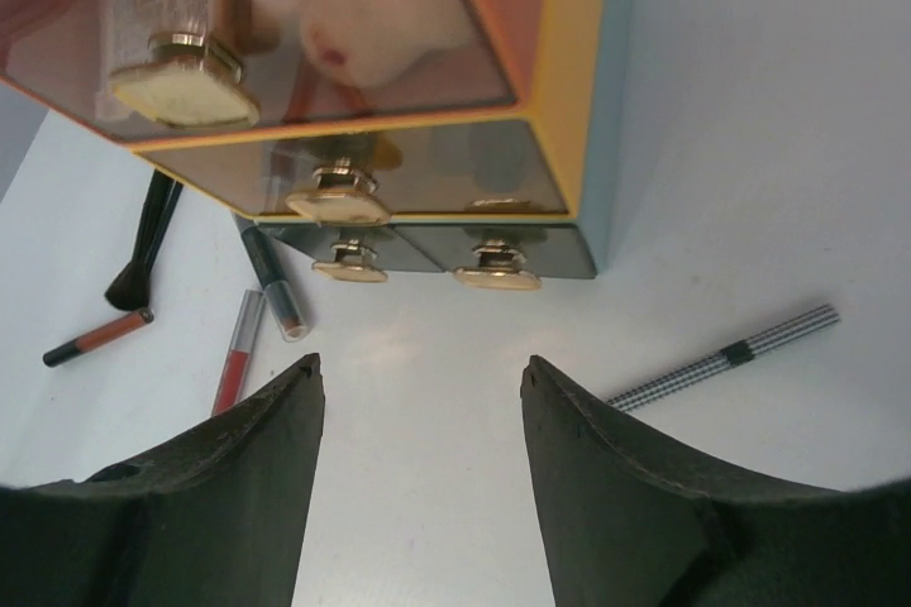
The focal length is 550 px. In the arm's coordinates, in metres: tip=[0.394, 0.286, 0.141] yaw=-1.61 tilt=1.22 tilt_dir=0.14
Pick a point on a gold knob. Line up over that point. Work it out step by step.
Gold knob: at (500, 275)
Going straight down, the gripper lands at: (542, 407)
Gap right in the picture ≈ -0.004 m
Gap up in the picture ≈ 0.055 m
Picture right, in the arm's axes = (cos(yaw), sin(yaw)) = (cos(-1.61), sin(-1.61)) = (-0.039, -0.999)
Picture up, in the arm's axes = (-sin(yaw), cos(yaw)) = (0.999, -0.039)
Move = gap right × picture right + gap up × picture up = -0.004 × (-0.039, -0.999) + 0.055 × (0.999, -0.039) = (0.055, 0.002) m
Goal = tip + move = (0.394, 0.286) + (0.055, 0.002) = (0.449, 0.288) m
Length of the move = √(0.055² + 0.002²) = 0.055 m
Lined up before moving (within 0.02 m)? 0.055 ≥ 0.02, so no
